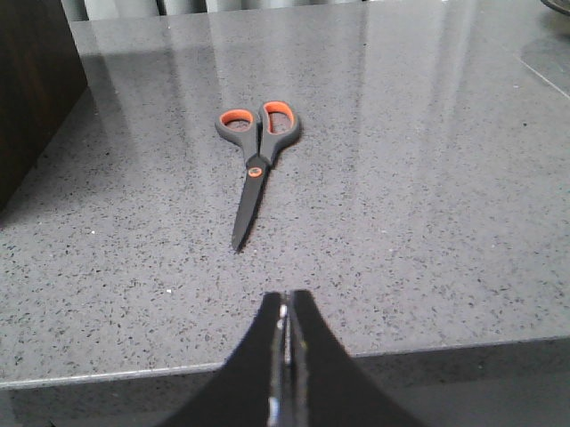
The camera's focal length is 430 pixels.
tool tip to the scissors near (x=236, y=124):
13 inches
